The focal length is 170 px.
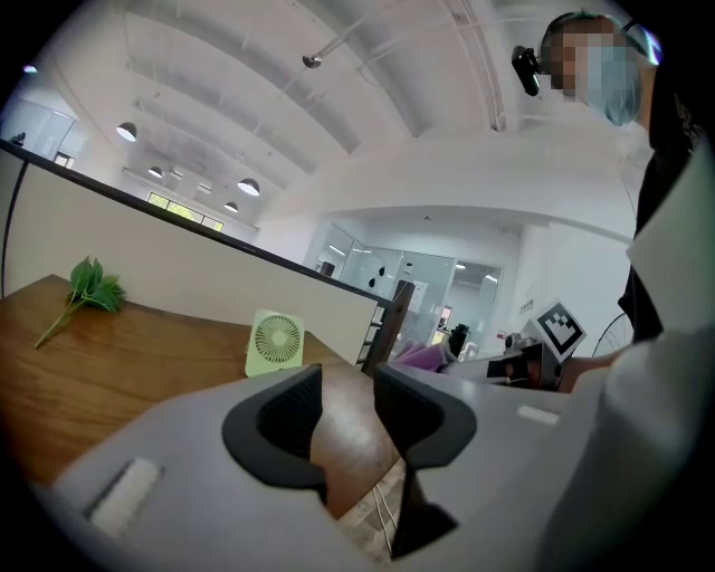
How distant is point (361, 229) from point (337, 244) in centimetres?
75.4

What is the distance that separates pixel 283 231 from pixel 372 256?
2.554 m

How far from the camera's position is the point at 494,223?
274.7cm

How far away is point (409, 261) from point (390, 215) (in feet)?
5.937

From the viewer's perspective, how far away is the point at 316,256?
12.294 ft

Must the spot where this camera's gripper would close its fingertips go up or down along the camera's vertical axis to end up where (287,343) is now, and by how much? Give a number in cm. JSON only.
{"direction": "down", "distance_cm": 9.2}

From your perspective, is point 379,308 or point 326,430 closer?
point 326,430

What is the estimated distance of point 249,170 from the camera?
12.401ft

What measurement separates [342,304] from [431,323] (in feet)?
9.638

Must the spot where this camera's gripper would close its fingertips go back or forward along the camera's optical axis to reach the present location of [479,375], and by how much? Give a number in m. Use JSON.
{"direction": "forward", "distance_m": 0.037}

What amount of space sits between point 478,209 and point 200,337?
7.164 feet

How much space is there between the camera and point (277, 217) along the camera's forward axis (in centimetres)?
455.1

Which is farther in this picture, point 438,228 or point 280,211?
point 280,211

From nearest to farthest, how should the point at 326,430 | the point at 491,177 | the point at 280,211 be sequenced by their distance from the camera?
1. the point at 326,430
2. the point at 491,177
3. the point at 280,211

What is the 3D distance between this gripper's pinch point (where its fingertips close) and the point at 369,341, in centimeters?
142.5

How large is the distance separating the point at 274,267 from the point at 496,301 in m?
3.535

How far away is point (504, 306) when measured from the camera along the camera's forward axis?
2420 mm

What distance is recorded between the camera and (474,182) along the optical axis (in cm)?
144.1

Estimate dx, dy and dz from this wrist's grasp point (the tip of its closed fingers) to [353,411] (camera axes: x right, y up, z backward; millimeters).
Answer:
(-8, -240, -223)

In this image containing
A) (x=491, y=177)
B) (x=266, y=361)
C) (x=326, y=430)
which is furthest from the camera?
(x=491, y=177)

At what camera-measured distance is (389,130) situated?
7.404 feet

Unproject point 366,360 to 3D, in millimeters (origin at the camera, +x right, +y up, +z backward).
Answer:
(126, -711, -1484)

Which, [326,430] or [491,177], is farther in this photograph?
[491,177]

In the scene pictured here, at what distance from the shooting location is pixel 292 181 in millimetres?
4362

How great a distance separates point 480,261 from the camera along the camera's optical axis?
2.874m

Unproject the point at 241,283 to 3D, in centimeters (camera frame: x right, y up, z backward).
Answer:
(-38.2, 0.3, -51.5)

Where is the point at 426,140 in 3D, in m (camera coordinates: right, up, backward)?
(1.118, 2.220, -2.000)
